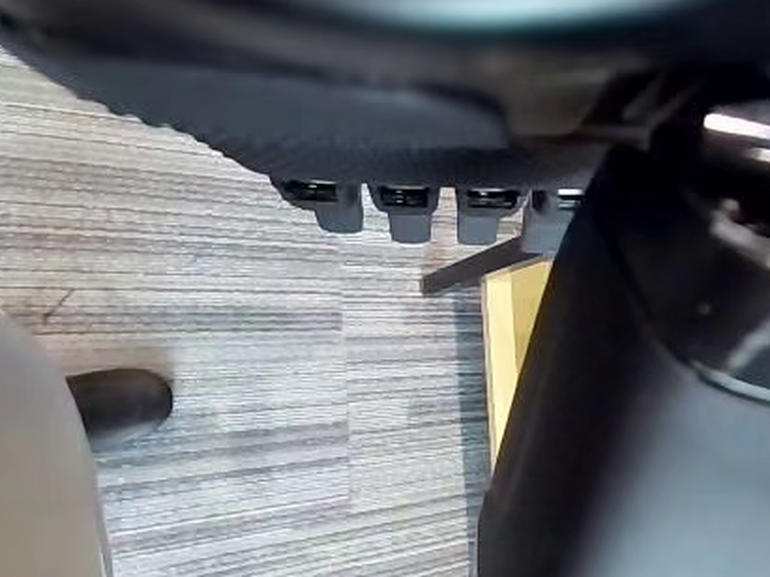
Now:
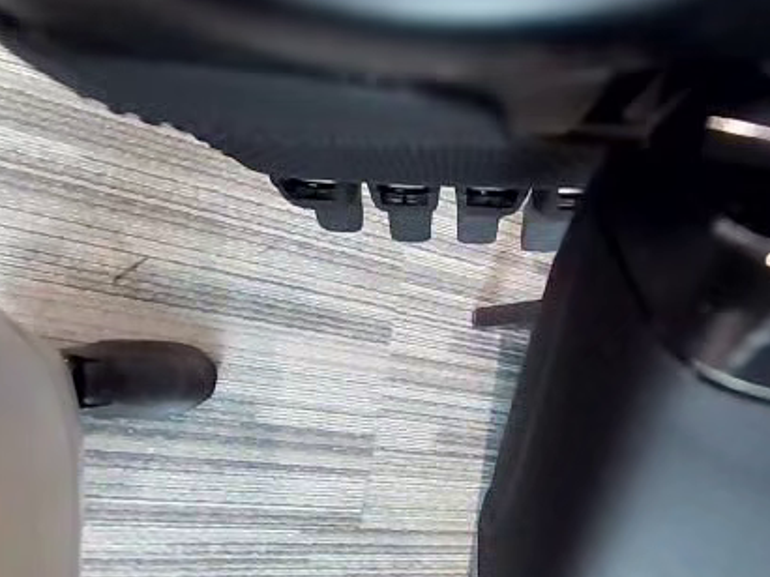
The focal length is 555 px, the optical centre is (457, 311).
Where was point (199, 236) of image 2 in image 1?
[122, 258]
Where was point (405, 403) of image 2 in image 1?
[371, 383]
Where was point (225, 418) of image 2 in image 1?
[191, 434]
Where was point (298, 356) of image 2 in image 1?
[252, 359]
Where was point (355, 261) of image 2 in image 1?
[289, 253]
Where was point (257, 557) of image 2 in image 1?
[254, 562]
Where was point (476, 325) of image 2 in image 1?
[426, 293]
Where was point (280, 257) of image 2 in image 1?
[209, 264]
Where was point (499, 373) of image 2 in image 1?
[458, 337]
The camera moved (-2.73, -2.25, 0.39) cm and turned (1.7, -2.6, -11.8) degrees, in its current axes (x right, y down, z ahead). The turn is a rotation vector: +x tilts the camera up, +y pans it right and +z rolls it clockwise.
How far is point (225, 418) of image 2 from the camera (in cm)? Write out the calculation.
In image 1: (191, 434)
Lens distortion: small
Corrected for the turn = (191, 434) rotated by (-1.7, 2.6, 11.8) degrees = (199, 395)
Parallax in x = 199 - 225 = -26 px
Pixels from centre = 199 - 457 = -258 px
Depth = (focal length * move right - pixels from centre * move ahead) / parallax = (555 * (-2.73) - (-258) * 0.39) / (-26) = (-1515.15 - (-100.62)) / (-26) = -1414.53 / (-26) = 54.4 cm
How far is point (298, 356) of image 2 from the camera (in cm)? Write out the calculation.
In image 1: (252, 359)
Lens distortion: small
Corrected for the turn = (252, 359) rotated by (-1.7, 2.6, 11.8) degrees = (273, 335)
Parallax in x = 273 - 298 = -25 px
Pixels from centre = 273 - 457 = -184 px
Depth = (focal length * move right - pixels from centre * move ahead) / parallax = (555 * (-2.73) - (-184) * 0.39) / (-25) = (-1515.15 - (-71.76)) / (-25) = -1443.39 / (-25) = 57.7 cm
